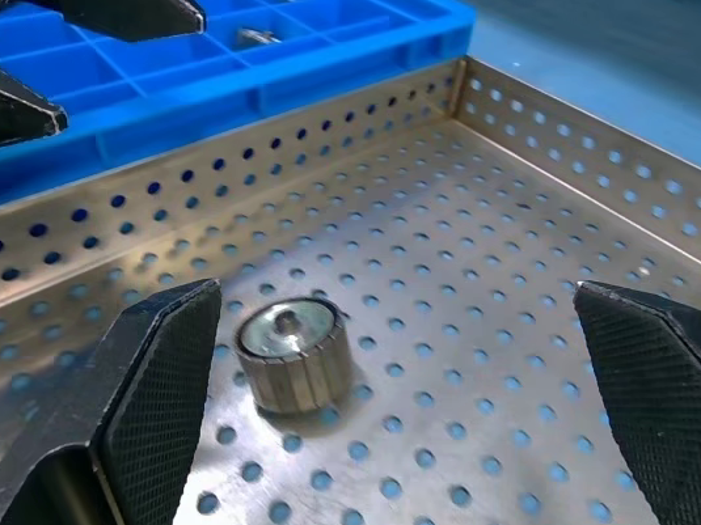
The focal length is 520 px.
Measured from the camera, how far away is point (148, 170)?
0.679ft

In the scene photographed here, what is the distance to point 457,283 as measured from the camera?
22.3cm

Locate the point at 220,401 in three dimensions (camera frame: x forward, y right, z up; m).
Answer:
(0.177, -0.044, -0.048)

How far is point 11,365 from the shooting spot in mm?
179

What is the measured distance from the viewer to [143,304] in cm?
8.2

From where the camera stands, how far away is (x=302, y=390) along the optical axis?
16.3cm

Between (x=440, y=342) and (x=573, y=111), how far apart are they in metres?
0.147

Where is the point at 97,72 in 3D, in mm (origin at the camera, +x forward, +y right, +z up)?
(275, -138, 104)

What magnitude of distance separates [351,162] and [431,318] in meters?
0.110

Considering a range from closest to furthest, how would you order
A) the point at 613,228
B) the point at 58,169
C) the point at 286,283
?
the point at 58,169 → the point at 286,283 → the point at 613,228

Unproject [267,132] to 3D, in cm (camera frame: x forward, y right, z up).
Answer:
(23.5, -3.8, 5.9)

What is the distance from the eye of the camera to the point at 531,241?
24.6 cm

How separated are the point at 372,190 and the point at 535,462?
148 mm

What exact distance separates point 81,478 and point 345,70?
8.92 inches

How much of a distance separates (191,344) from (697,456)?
73mm

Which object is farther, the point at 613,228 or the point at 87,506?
the point at 613,228

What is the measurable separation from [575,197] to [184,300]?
241mm

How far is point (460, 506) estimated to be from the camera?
0.160 meters

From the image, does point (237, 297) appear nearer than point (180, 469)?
No

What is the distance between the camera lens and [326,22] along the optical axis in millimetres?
353

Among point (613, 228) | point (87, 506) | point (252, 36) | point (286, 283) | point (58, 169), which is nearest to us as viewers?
point (87, 506)

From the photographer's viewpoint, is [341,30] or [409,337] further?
[341,30]

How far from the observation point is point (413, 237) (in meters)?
0.242
